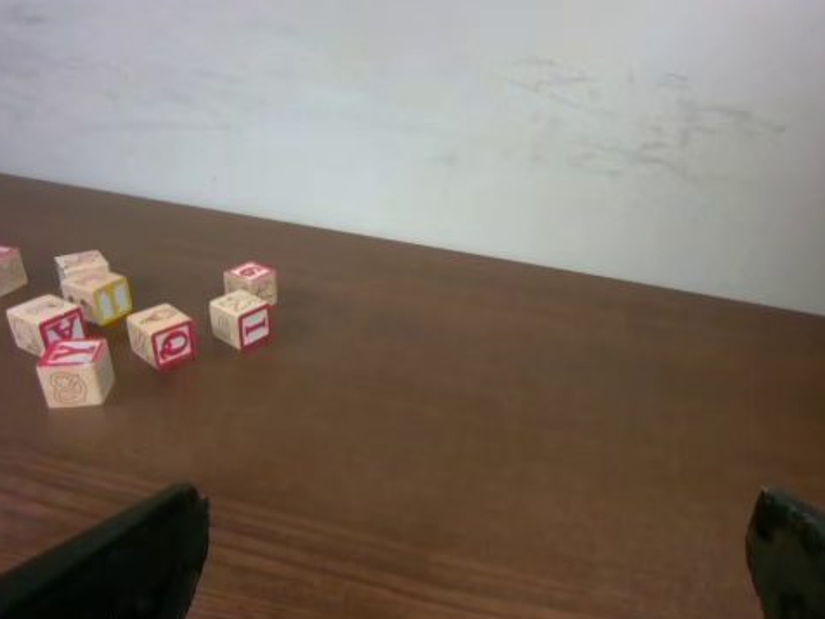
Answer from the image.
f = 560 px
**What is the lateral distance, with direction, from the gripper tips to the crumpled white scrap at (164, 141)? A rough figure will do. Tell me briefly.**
I don't see a crumpled white scrap.

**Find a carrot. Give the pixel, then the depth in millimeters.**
I'd need a view that shows the carrot, and this one doesn't.

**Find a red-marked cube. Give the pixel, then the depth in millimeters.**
(160, 335), 374 mm

